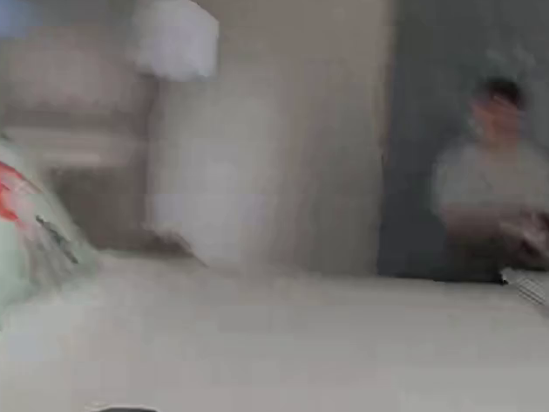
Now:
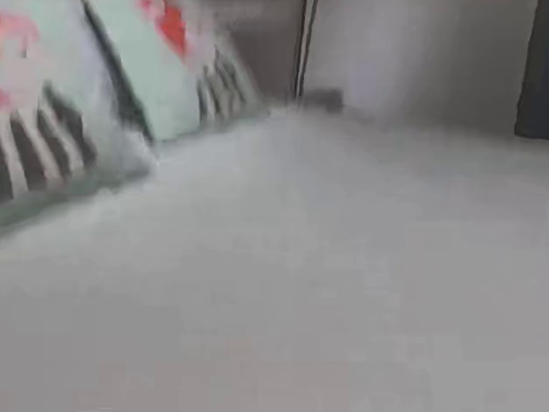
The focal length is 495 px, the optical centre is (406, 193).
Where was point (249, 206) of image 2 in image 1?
[63, 387]
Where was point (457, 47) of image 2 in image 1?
[301, 176]
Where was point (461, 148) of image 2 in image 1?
[291, 296]
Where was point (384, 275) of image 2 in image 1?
out of view
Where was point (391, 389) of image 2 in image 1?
out of view
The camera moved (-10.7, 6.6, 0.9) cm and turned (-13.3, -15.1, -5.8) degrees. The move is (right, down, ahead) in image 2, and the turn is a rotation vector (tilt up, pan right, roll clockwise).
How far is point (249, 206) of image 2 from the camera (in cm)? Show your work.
In image 1: (63, 387)
Lens distortion: too large to triangulate
Depth by eye ≈ 71.3 cm
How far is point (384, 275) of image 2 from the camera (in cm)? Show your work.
In image 1: out of view, so can't triangulate
Depth by eye ≈ 58.1 cm
